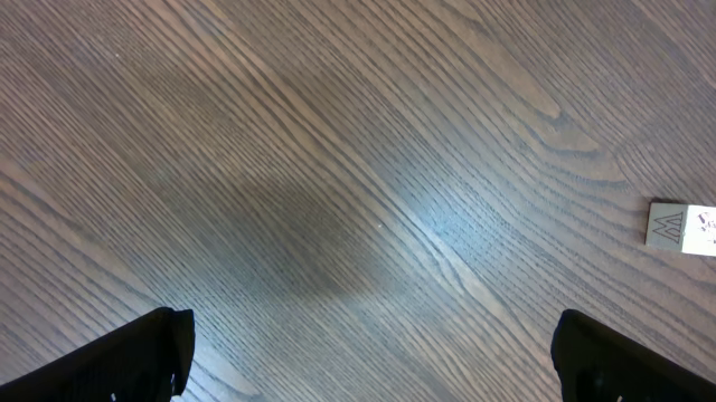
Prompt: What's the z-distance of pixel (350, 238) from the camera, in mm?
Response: Depth: 245 millimetres.

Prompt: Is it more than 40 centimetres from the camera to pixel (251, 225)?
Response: no

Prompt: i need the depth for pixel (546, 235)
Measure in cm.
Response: Maybe 25.3 centimetres.

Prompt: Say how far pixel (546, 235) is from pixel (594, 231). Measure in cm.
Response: I'd say 3.6 centimetres.

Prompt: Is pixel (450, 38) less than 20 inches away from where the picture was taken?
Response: yes

